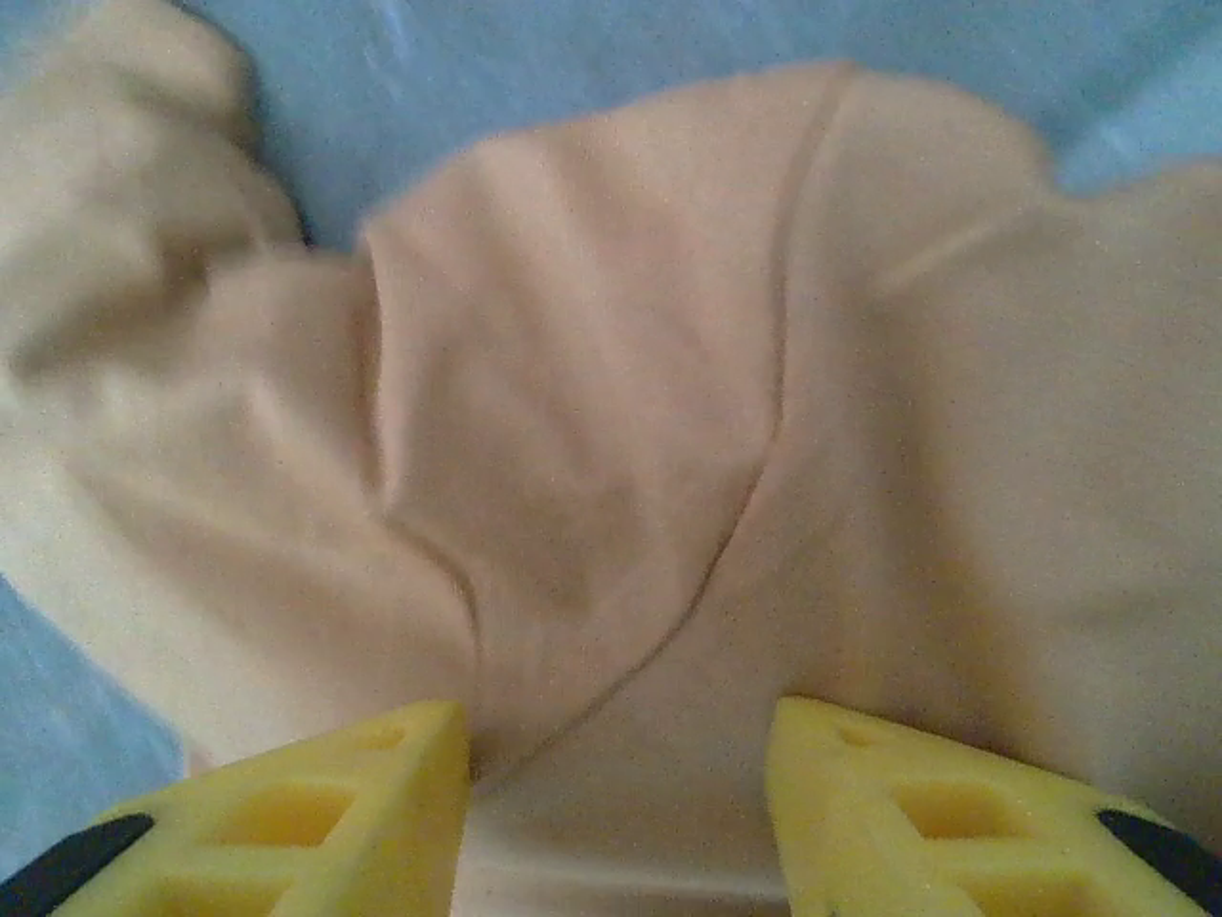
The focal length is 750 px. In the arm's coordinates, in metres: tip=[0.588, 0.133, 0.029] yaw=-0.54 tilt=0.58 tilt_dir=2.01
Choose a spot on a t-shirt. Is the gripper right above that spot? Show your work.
T-shirt: pixel (631, 383)
Spot straight below the gripper: (622, 732)
Gap right in the picture ≈ -0.001 m
Gap up in the picture ≈ 0.044 m
Picture right, in the arm's axes = (cos(yaw), sin(yaw)) = (cos(-0.54), sin(-0.54)) = (0.858, -0.514)
Picture up, in the arm's axes = (-sin(yaw), cos(yaw)) = (0.514, 0.858)
Move = gap right * picture right + gap up * picture up = -0.001 * (0.858, -0.514) + 0.044 * (0.514, 0.858) = (0.022, 0.038) m
New position = tip + move = (0.588, 0.133) + (0.022, 0.038) = (0.610, 0.171) m
Length of the move = sqrt(0.022^2 + 0.038^2) = 0.044 m
Lined up (within 0.02 m)? 0.044 >= 0.02, so no
